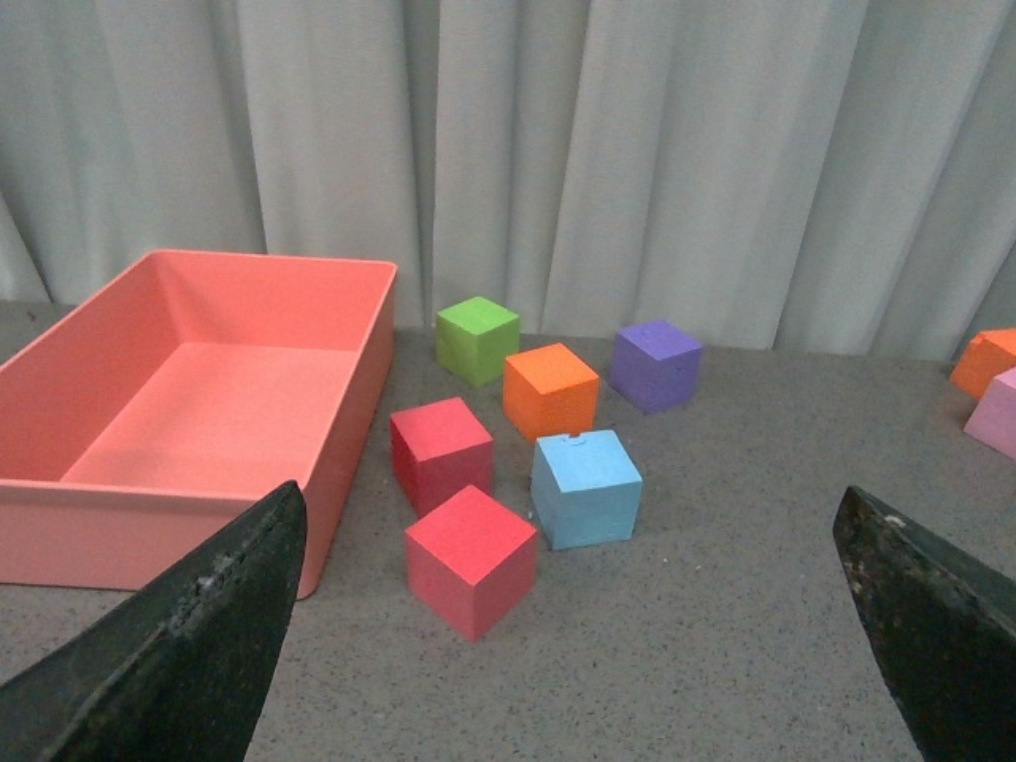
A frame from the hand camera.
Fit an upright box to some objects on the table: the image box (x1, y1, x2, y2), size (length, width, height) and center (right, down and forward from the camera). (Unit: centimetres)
red cube: [405, 486, 537, 641], [6.2, 6.0, 6.0], [-2.3, 12.1, 40.2] cm
light blue cube: [532, 430, 643, 551], [6.5, 5.5, 6.1], [5.4, 8.4, 46.6] cm

